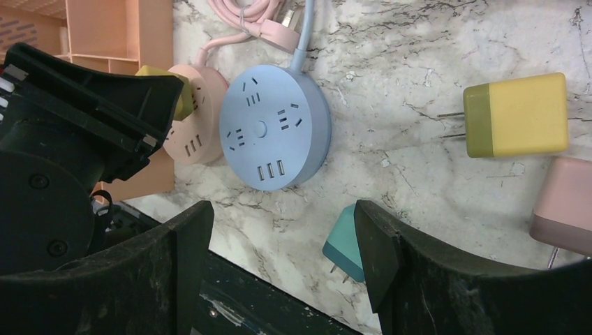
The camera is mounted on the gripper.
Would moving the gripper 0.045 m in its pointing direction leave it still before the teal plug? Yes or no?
No.
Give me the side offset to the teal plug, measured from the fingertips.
Right 0.039 m.
